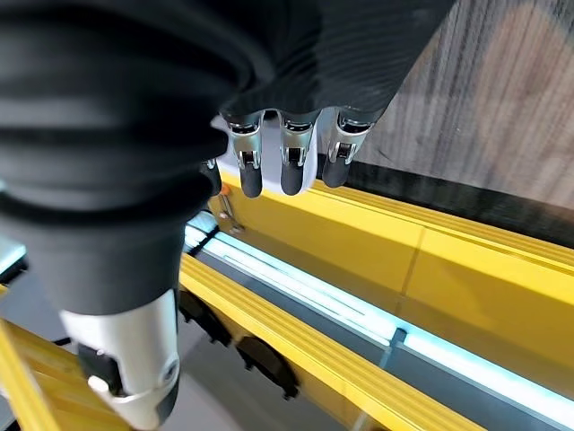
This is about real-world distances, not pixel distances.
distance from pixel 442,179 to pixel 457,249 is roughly 20.1 cm
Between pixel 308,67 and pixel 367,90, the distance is 2.3 cm.
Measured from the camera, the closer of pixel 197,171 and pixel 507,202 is pixel 197,171.
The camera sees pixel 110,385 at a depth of 7.2 cm.
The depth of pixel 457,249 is 50.3 cm.
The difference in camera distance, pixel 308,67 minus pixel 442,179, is -55.8 cm.
